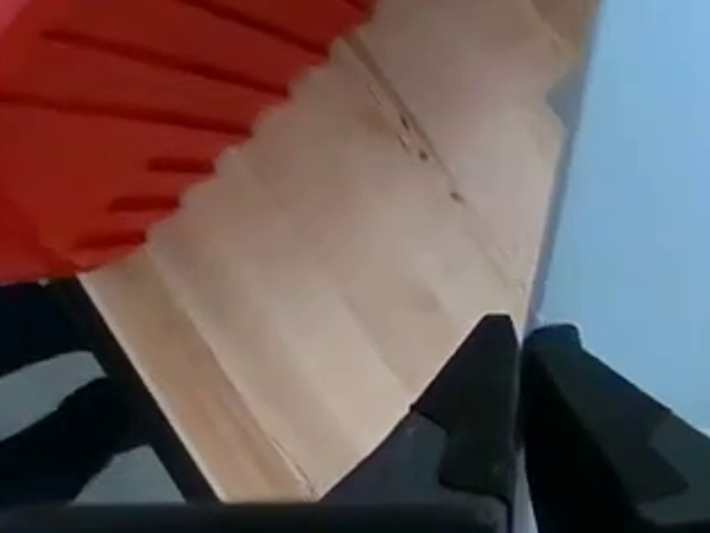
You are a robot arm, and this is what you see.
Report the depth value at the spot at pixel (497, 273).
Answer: Approximately 35.8 centimetres.
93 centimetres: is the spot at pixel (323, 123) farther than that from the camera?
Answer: no
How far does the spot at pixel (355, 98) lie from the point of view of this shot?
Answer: It's about 38.1 centimetres away.
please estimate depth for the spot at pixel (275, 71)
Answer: Somewhere near 35.8 centimetres.
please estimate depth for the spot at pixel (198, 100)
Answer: 32.7 centimetres, roughly.
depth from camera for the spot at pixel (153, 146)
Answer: The depth is 33.8 centimetres.
